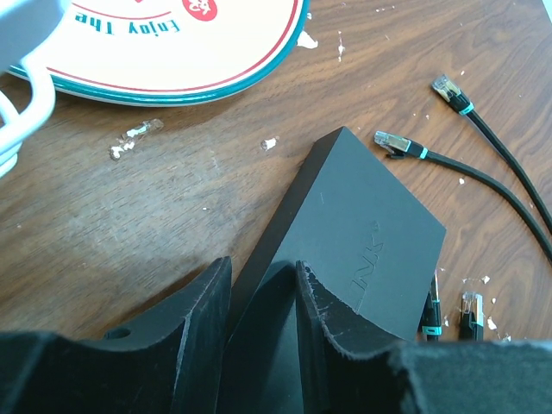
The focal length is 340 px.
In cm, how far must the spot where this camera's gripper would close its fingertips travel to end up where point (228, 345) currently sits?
3.6

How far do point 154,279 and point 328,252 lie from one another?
79 mm

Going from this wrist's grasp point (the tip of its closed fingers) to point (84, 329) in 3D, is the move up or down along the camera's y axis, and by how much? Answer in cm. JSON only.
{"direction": "down", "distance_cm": 2.2}

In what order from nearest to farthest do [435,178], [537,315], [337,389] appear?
[337,389] → [435,178] → [537,315]

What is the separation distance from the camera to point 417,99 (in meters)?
0.263

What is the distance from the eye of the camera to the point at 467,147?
0.291 metres

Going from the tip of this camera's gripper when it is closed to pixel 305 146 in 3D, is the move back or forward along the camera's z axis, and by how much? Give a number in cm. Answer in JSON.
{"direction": "forward", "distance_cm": 4.9}

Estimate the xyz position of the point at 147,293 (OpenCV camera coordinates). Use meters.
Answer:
(-0.057, 0.035, 0.141)

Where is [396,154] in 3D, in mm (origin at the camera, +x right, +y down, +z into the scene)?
(79, -38, 232)

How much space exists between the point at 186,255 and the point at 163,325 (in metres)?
0.077

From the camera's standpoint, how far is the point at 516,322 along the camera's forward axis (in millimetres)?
289

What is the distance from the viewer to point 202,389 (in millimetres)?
88

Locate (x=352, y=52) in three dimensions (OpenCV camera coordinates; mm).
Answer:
(49, -109, 231)

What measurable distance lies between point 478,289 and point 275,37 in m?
0.241

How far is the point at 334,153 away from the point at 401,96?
0.115 metres

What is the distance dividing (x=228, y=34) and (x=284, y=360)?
0.514 ft

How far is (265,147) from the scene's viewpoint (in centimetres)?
18.3

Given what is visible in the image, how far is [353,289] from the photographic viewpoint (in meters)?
0.165

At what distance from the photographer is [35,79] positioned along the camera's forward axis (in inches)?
4.28

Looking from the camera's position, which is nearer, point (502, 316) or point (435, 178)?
point (435, 178)

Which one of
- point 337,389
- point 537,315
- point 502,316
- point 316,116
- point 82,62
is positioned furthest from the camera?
point 537,315

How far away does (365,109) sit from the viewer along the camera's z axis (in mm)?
229

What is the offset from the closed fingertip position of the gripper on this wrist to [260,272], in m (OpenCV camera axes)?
(-0.001, 0.003, -0.002)

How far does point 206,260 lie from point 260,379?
0.185ft

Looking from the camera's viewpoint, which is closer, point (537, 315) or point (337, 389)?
point (337, 389)

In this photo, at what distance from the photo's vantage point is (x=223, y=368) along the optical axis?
12.6 centimetres
